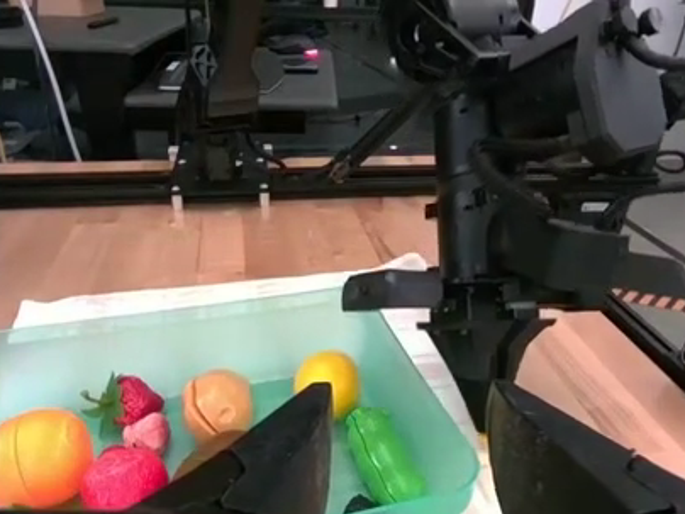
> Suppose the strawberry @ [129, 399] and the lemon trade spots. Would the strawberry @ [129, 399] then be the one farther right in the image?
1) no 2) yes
2
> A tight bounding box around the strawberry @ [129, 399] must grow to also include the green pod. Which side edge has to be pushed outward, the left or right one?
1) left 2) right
2
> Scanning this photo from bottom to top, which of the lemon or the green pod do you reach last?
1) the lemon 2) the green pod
1
